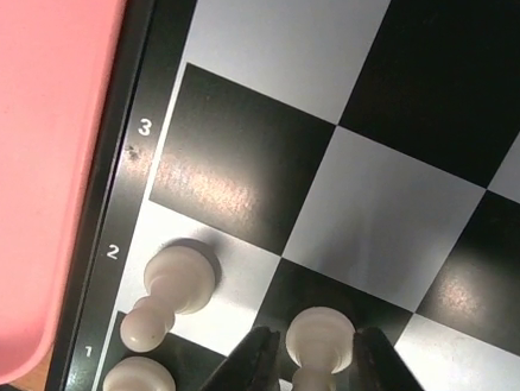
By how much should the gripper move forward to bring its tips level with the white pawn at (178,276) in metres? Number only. 0.009
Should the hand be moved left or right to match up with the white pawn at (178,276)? left
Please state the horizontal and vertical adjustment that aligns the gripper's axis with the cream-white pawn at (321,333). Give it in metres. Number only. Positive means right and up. (0.000, 0.001)
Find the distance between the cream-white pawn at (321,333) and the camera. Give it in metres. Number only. 0.099
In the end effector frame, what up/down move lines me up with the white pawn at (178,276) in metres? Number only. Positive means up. 0.013
